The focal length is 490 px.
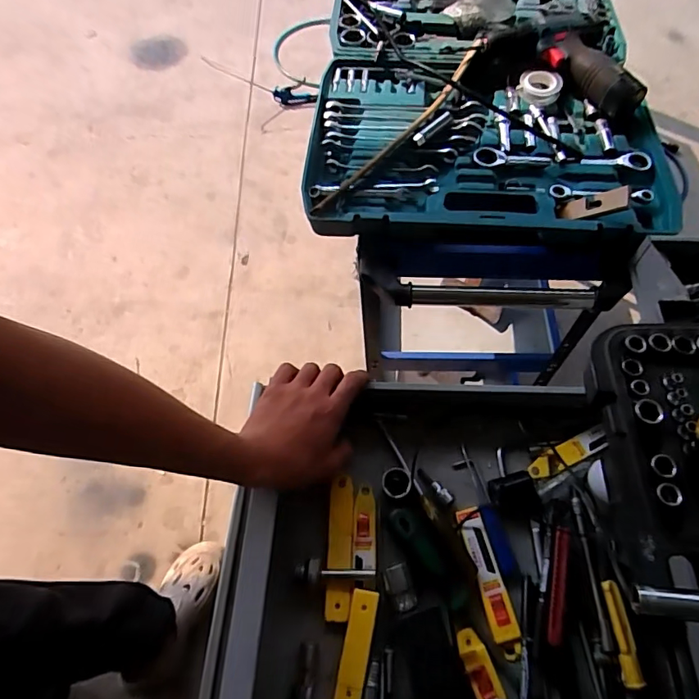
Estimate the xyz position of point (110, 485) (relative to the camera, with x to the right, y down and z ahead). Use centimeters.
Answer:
(-52.7, 29.7, 114.7)

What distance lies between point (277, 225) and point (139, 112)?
2.357ft

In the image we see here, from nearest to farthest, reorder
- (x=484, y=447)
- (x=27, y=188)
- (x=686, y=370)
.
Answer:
(x=686, y=370), (x=484, y=447), (x=27, y=188)

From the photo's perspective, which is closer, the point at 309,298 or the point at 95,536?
the point at 95,536

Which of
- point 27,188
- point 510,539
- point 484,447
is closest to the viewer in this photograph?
point 510,539

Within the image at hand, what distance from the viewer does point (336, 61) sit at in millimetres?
702

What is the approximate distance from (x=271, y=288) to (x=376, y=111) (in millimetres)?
811

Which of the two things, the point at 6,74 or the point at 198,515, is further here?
the point at 6,74

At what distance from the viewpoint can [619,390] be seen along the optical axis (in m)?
0.379

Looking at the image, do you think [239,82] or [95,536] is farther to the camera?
[239,82]

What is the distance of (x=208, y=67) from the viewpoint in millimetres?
1702

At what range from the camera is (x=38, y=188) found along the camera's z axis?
5.368 feet

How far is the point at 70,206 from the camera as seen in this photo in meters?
1.597

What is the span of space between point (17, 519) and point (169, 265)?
0.710 m

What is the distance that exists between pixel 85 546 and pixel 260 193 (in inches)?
42.14

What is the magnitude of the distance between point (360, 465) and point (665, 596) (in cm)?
29.5

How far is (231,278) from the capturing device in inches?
53.84

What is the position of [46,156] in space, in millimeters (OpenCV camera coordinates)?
(-969, -624, 1592)

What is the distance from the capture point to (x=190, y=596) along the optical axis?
40.01 inches

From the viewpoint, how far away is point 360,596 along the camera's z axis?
1.527 ft

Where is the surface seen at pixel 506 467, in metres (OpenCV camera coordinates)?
(0.169, 0.125, 0.525)

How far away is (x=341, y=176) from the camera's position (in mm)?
641

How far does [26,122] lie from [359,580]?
1.951 metres
